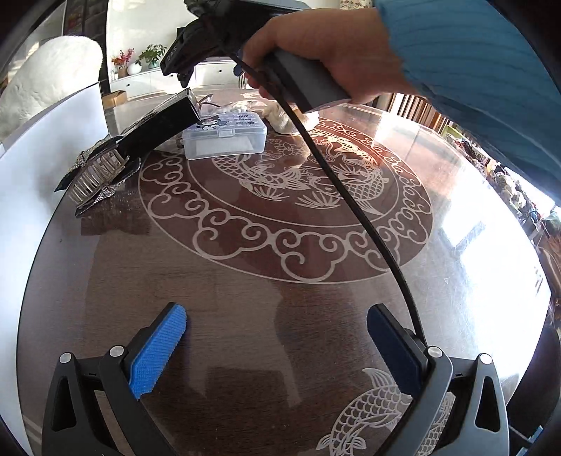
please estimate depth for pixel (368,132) Looks like 13.4 in.
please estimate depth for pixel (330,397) Looks like 3.7 in.
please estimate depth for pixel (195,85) Looks like 76.8 in.
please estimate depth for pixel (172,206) Looks like 6.4 in.
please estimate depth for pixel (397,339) Looks like 3.0 in.
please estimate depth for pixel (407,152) Looks like 12.6 in.
